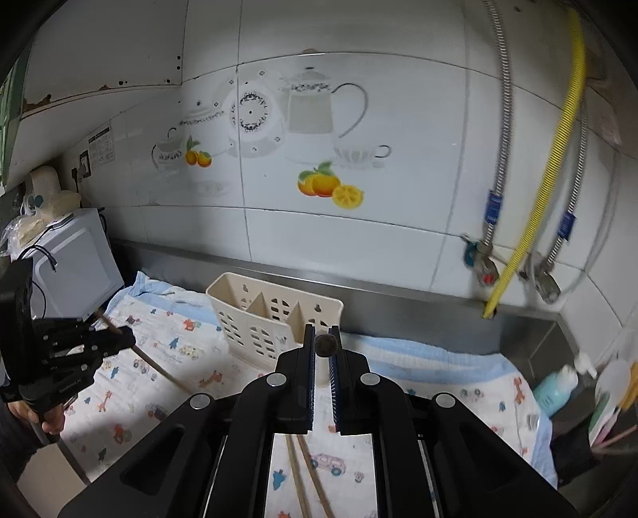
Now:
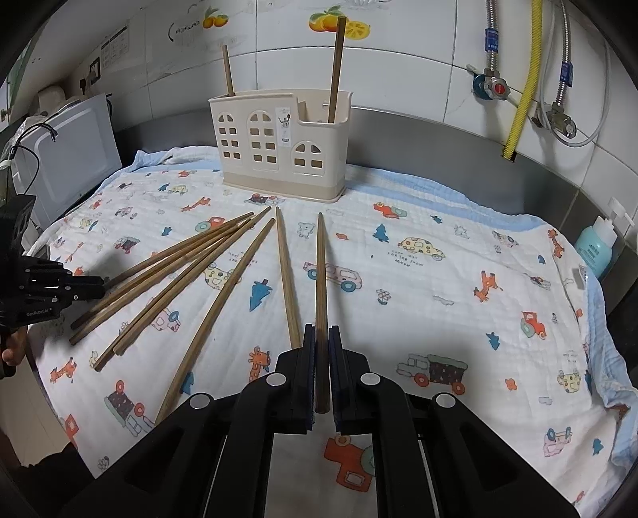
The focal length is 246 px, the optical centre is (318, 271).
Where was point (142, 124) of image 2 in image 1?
[139, 246]
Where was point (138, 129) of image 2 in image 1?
[136, 250]
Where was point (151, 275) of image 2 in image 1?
hidden
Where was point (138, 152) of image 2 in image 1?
[139, 273]
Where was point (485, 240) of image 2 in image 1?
hidden
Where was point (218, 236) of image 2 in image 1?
hidden
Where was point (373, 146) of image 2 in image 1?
[362, 317]
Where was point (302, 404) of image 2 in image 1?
on the gripper
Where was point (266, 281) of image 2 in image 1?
[281, 470]
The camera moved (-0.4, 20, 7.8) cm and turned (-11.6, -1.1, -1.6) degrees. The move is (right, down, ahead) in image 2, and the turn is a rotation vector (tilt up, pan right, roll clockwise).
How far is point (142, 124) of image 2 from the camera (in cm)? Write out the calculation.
Same point in image 1: (139, 246)
Lens distortion: too large to triangulate
Depth ≈ 42.6 cm
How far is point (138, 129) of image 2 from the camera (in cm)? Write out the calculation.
Same point in image 1: (136, 250)
Lens distortion: too large to triangulate
Depth ≈ 43.7 cm
